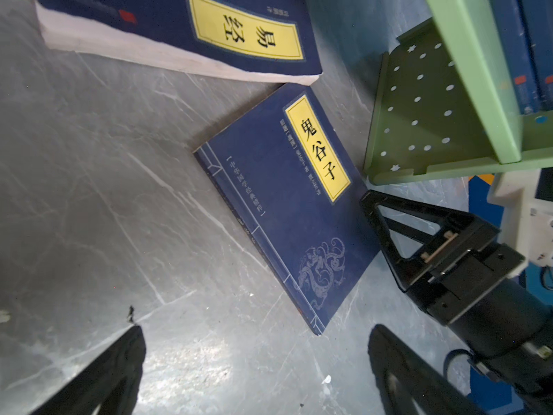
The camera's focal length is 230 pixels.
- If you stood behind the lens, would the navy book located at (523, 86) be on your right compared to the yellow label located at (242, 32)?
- yes
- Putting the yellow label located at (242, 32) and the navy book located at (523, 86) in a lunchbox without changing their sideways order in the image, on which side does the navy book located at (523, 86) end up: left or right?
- right
